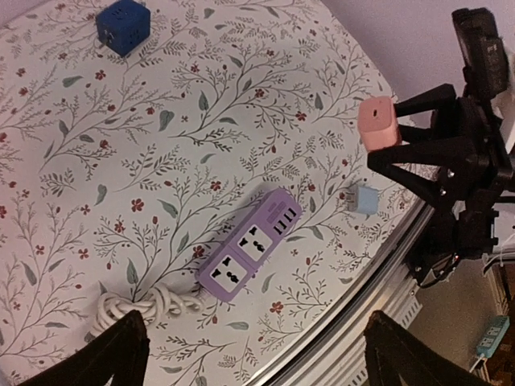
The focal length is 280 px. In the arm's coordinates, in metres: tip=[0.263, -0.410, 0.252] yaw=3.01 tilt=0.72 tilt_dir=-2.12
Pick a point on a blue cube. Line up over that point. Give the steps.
Blue cube: at (124, 22)
Where the gripper would land: (186, 272)
Offset right in the image ≈ -0.123 m
Offset up in the image ≈ 0.317 m
Image right, in the arm's axes = (cos(yaw), sin(yaw)) = (cos(3.01), sin(3.01)) = (-0.991, 0.131)
Image up, in the arm's axes = (-sin(yaw), cos(yaw)) = (-0.131, -0.991)
Move = offset right × image right + offset up × image up = -0.123 × (-0.991, 0.131) + 0.317 × (-0.131, -0.991) = (0.080, -0.330) m
Goal = tip + move = (0.263, -0.410) + (0.080, -0.330) = (0.343, -0.740) m
Distance to move = √(0.080² + (-0.330)²) = 0.340 m
Lined up to begin with (within 0.02 m)? 0.340 ≥ 0.02, so no
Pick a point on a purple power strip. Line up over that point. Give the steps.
Purple power strip: at (231, 265)
Where the gripper would land: (186, 272)
Offset right in the image ≈ 0.048 m
Offset up in the image ≈ 0.010 m
Image right, in the arm's axes = (cos(yaw), sin(yaw)) = (cos(3.01), sin(3.01)) = (-0.991, 0.131)
Image up, in the arm's axes = (-sin(yaw), cos(yaw)) = (-0.131, -0.991)
Move = offset right × image right + offset up × image up = 0.048 × (-0.991, 0.131) + 0.010 × (-0.131, -0.991) = (-0.049, -0.004) m
Goal = tip + move = (0.263, -0.410) + (-0.049, -0.004) = (0.214, -0.414) m
Distance to move = √((-0.049)² + (-0.004)²) = 0.049 m
Lined up to begin with (within 0.02 m)? 0.049 ≥ 0.02, so no
